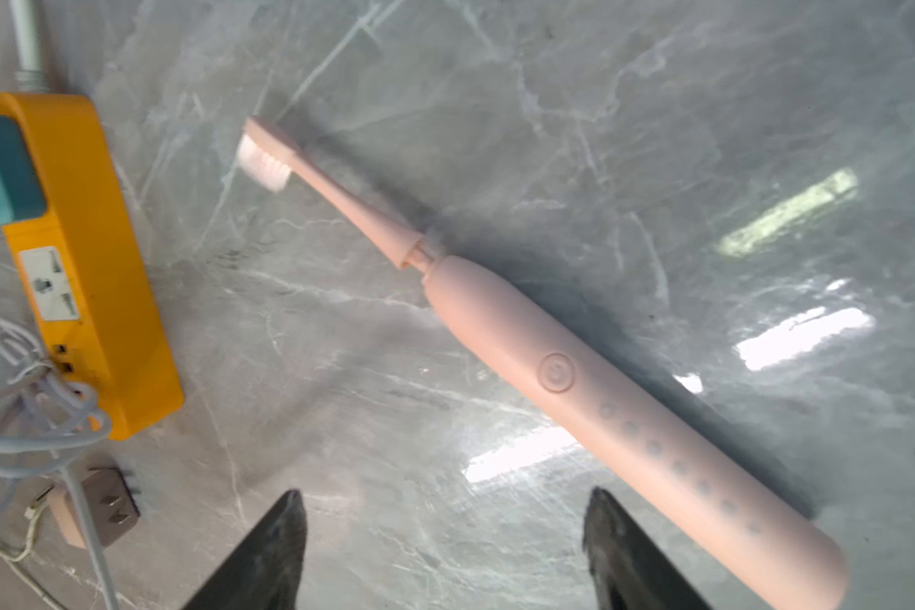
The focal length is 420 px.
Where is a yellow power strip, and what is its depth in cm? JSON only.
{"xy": [83, 269], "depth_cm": 19.6}
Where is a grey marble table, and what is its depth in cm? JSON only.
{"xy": [705, 68], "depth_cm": 11.1}
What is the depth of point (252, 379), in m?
0.211
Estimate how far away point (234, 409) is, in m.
0.223
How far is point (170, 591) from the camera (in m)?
0.304
